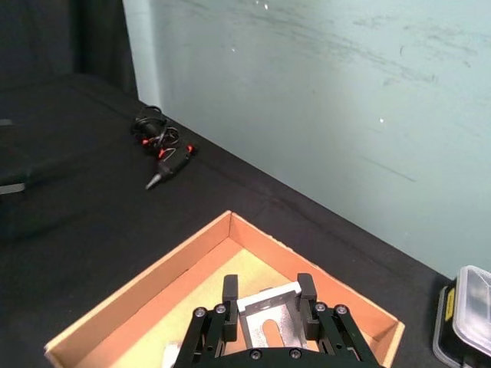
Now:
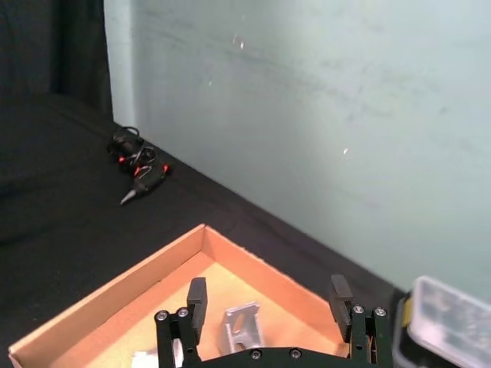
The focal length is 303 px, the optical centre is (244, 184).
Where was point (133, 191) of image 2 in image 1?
[158, 175]
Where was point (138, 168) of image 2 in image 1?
[162, 150]
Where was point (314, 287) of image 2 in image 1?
[346, 274]
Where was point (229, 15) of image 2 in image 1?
out of view
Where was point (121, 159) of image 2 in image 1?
[145, 141]
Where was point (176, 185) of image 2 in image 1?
[201, 166]
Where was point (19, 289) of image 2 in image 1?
[55, 279]
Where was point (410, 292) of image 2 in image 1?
[454, 281]
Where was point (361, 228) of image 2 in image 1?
[398, 202]
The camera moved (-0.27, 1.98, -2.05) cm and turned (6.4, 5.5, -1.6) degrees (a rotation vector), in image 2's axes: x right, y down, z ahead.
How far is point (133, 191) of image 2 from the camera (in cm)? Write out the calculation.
In image 1: (158, 175)
Lens distortion: small
Without the rotation = (158, 175) rotated by (-6.4, -5.5, 1.6) degrees = (125, 206)
Parallax in y = 206 - 191 = 15 px
Pixels from centre = 206 - 184 = 22 px
Depth = (focal length × move down - pixels from centre × move ahead) / parallax = (303 × 1.98 - 22 × (-2.05)) / 15 = (599.94 - (-45.1)) / 15 = 645.04 / 15 = 43.0 cm
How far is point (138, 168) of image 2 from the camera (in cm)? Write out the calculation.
In image 1: (162, 150)
Lens distortion: small
Without the rotation = (162, 150) rotated by (-6.4, -5.5, 1.6) degrees = (131, 181)
Parallax in y = 181 - 168 = 13 px
Pixels from centre = 181 - 184 = -3 px
Depth = (focal length × move down - pixels from centre × move ahead) / parallax = (303 × 1.98 - (-3) × (-2.05)) / 13 = (599.94 - 6.15) / 13 = 593.79 / 13 = 45.7 cm
